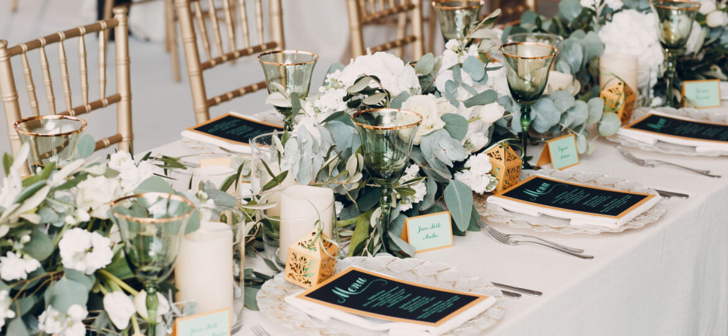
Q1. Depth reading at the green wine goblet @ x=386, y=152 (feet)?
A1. ~4.8 ft.

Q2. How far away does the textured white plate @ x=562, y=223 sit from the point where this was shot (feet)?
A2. ~5.5 ft.

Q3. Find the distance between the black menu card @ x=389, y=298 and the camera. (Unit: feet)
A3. ~4.7 ft.

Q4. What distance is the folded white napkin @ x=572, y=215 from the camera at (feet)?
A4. ~5.5 ft.

